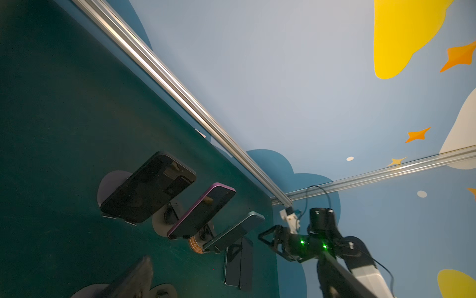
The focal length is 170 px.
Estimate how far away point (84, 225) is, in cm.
25.6
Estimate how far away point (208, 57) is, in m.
0.389
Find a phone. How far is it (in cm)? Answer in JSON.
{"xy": [219, 194], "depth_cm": 30.6}
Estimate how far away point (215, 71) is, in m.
0.416
